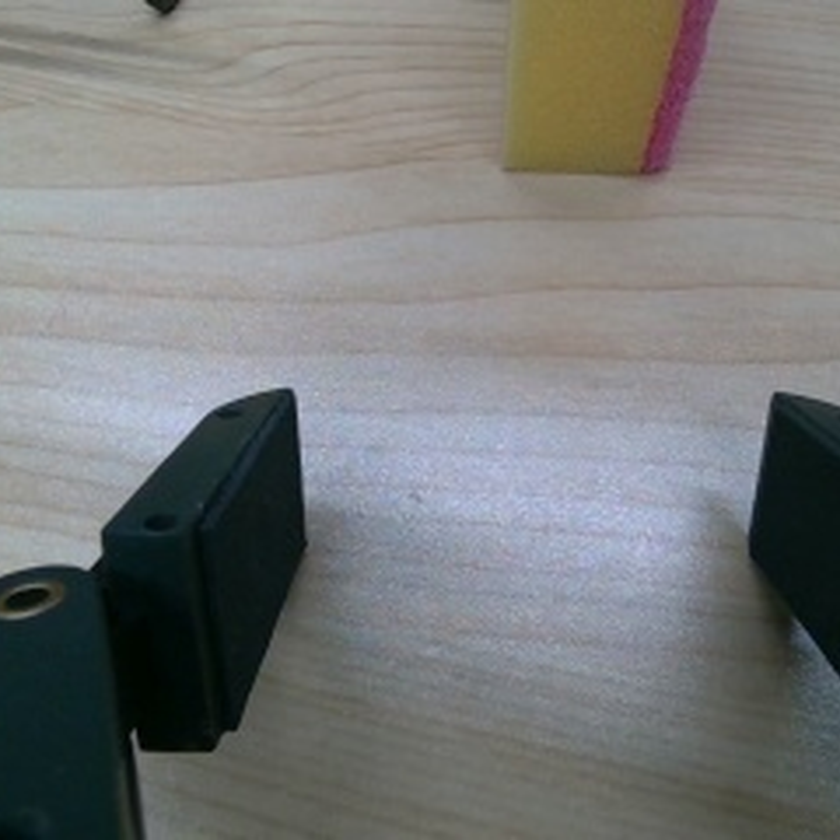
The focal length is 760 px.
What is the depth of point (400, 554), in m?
0.11
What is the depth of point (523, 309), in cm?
12.6
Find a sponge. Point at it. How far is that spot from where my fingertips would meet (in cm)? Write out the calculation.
Where the fingertips would meet: at (527, 464), depth ≈ 11.2 cm
Sponge: at (607, 54), depth ≈ 11.8 cm
Forward = object depth - fingertip depth = 11.8 - 11.2 = 0.6 cm
Right of the fingertips ≈ 1.3 cm
Down from the fingertips ≈ -6.3 cm
Distance = √(forward² + right² + down²) = √(0.6² + 1.3² + (-6.3)²) = 6.5 cm
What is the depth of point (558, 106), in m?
0.13
